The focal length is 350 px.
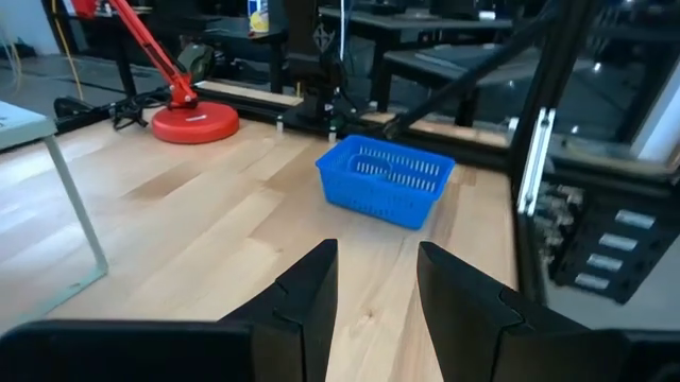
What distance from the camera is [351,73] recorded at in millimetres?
590

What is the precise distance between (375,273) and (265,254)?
11.8 cm

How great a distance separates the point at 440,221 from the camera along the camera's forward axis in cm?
43.5

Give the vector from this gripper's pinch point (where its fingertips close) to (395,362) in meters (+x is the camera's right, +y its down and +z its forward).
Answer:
(0.031, 0.113, 0.159)

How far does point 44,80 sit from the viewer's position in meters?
3.33

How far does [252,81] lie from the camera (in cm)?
339.5

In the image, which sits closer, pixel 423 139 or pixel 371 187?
pixel 371 187

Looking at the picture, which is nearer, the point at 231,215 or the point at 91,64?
the point at 231,215

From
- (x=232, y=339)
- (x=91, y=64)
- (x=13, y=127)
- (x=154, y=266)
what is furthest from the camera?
(x=91, y=64)

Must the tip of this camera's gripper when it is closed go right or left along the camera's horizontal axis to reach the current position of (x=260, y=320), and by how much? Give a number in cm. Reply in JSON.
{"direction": "left", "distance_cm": 2.4}

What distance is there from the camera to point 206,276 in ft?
1.09

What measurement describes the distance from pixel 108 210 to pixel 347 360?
33.8 centimetres

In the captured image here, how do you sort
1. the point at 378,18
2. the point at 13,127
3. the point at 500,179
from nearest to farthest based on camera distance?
the point at 13,127, the point at 500,179, the point at 378,18

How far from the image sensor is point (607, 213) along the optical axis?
1.668 feet

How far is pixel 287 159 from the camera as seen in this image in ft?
1.81

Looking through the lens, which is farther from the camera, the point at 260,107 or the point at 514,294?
the point at 260,107

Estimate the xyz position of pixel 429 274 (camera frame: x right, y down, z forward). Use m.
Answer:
(0.023, 0.022, 0.092)

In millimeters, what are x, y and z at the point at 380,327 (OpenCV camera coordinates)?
(32, 115, 296)

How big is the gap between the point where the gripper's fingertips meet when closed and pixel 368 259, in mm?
263

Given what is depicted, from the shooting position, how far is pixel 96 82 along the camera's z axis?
3304 mm

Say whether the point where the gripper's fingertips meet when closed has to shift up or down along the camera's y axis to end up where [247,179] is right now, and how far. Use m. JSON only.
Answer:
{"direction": "up", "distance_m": 0.040}

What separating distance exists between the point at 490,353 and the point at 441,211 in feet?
1.32

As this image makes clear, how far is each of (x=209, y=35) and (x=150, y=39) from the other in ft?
5.84

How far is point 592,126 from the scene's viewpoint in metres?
2.95

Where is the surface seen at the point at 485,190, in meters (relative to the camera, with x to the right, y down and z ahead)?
(0.210, -0.006, 0.508)

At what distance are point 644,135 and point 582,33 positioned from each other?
3.05m

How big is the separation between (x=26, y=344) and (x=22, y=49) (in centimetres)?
516.1
